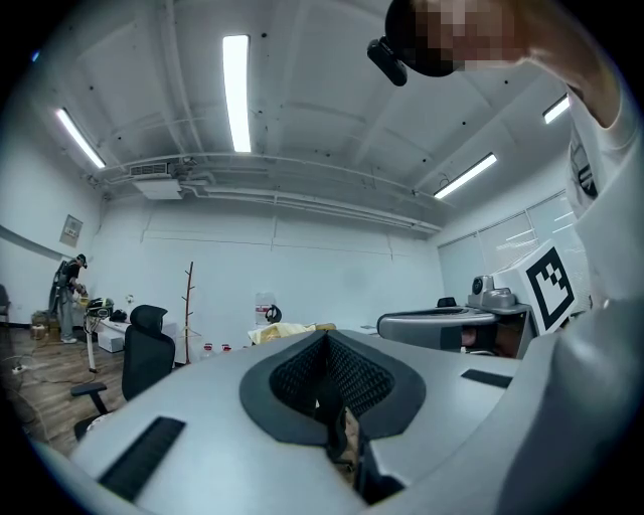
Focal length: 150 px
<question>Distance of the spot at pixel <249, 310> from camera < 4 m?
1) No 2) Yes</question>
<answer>2)</answer>
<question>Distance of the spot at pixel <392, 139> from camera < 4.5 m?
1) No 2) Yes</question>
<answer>2)</answer>
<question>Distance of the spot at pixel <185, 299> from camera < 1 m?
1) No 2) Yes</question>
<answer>1)</answer>
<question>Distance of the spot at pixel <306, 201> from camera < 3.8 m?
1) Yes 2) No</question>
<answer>1)</answer>
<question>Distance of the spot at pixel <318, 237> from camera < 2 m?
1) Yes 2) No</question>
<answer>2)</answer>
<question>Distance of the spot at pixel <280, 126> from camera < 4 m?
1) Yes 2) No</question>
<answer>1)</answer>
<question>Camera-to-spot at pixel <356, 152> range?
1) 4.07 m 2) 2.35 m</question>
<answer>2)</answer>
